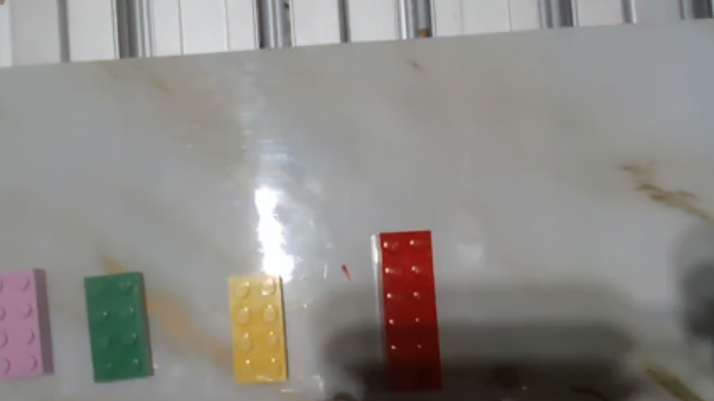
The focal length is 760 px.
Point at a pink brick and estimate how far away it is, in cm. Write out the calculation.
Location: (15, 288)
Edge pixels: (12, 271), (21, 377)
Size in the image = sqrt((21 - 12)^2 + (377 - 271)^2) = 106 px
Physical size: about 3.2 cm
Depth = focal length * physical size / size in the image = 760 * 3.2 / 106 = 22.9 cm
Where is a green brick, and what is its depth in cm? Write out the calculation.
Location: (117, 312)
Edge pixels: (113, 276), (123, 378)
Size in the image = sqrt((123 - 113)^2 + (378 - 276)^2) = 102 px
Physical size: about 3.1 cm
Depth = focal length * physical size / size in the image = 760 * 3.1 / 102 = 23.1 cm
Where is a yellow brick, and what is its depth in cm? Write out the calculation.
Location: (258, 339)
Edge pixels: (255, 277), (261, 381)
Size in the image = sqrt((261 - 255)^2 + (381 - 277)^2) = 104 px
Physical size: about 3.2 cm
Depth = focal length * physical size / size in the image = 760 * 3.2 / 104 = 23.4 cm
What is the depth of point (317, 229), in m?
0.241
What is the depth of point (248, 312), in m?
0.230
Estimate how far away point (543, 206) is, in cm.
24.1
